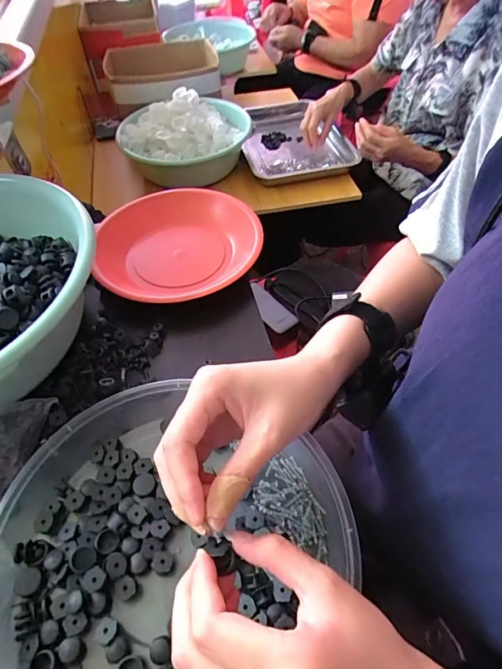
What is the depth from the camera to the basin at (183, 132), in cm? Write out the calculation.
Opposite edges: (115, 134), (250, 134)
Actual span across the line of sight ~ 31.5 cm
Span in the image = 250 - 115 = 135 px
Focal length ~ 410 px
Depth = focal length * actual span / span in the image = 410 * 31.5 / 135 = 95.7 cm
